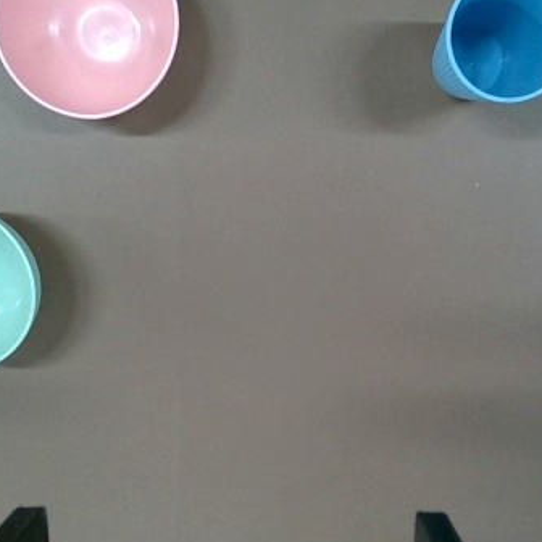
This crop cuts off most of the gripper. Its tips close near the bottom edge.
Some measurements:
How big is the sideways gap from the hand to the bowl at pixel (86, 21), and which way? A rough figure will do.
The TCP must translate sideways to align with the bowl at pixel (86, 21), by 0.13 meters left.

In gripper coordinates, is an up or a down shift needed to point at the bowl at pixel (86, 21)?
For pointing at the bowl at pixel (86, 21), the required vertical shift in the end effector's frame is up.

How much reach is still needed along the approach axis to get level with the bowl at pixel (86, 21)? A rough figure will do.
Moving straight along its axis, the tool tip reaches the level of the bowl at pixel (86, 21) after 0.35 meters.

